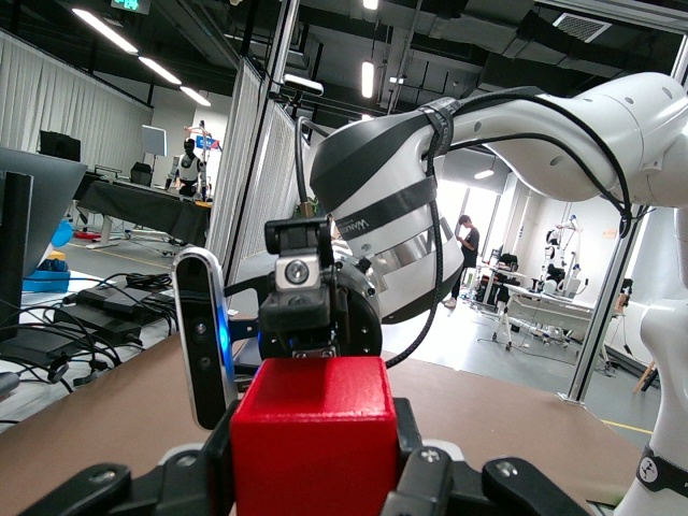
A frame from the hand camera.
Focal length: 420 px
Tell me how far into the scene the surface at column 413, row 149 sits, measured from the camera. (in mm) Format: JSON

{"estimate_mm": 391}

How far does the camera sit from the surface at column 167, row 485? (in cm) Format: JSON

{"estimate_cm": 10.4}

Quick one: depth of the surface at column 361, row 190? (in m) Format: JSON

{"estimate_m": 0.382}

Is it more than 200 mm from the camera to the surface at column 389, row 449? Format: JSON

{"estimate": false}

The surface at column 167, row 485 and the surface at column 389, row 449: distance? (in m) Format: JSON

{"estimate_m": 0.062}

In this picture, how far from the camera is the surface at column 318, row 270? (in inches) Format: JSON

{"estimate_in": 6.6}

